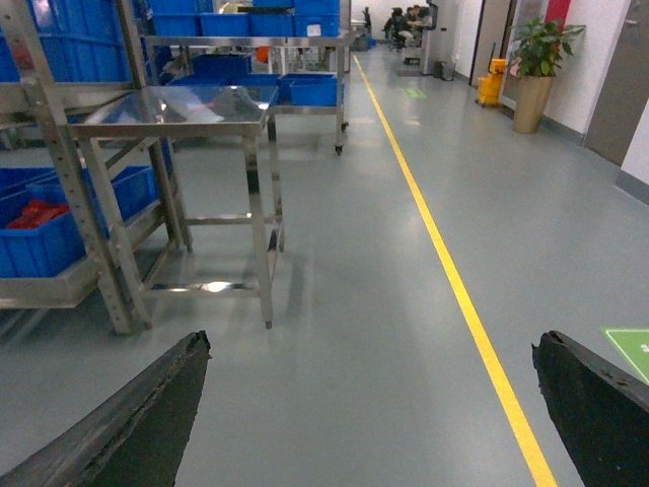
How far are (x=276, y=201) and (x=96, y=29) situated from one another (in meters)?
0.945

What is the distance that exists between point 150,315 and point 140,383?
172.5 cm

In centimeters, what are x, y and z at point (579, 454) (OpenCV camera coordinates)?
(5.2, 4.3, 8.6)

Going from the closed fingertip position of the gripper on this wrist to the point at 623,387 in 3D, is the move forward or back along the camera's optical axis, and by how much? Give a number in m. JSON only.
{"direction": "back", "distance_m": 0.020}

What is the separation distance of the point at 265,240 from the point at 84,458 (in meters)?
1.326

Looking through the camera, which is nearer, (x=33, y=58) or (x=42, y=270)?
(x=33, y=58)

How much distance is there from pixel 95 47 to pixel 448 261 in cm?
171.8

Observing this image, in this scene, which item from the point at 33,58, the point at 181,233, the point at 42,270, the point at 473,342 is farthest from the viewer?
the point at 181,233

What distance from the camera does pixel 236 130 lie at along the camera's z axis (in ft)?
3.777

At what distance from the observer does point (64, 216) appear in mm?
1304

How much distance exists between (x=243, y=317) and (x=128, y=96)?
93.6 centimetres

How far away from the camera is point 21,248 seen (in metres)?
1.195

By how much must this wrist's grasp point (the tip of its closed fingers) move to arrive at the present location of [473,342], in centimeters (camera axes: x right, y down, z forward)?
(51.5, 31.3, 142.0)

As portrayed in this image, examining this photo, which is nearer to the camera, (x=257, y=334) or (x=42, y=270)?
(x=42, y=270)

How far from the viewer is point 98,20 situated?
4.837ft

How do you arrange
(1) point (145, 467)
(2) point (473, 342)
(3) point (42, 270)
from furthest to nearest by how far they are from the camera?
(2) point (473, 342) → (3) point (42, 270) → (1) point (145, 467)

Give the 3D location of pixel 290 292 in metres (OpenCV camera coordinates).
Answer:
(-0.184, 0.175, 1.777)

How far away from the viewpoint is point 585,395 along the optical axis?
0.273 ft

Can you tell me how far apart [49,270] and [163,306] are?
50.3 cm

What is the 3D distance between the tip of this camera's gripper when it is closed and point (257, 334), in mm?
1505

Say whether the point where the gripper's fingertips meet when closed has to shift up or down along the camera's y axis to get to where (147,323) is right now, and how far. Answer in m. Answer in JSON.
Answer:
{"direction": "down", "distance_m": 0.245}

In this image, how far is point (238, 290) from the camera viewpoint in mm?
1479

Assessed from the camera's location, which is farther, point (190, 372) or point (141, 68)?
point (141, 68)

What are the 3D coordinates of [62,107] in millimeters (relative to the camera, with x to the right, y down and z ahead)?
(-767, -414, 1148)

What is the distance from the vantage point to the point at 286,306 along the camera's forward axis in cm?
169.2

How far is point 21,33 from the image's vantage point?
0.992 meters

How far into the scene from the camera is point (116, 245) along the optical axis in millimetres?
1363
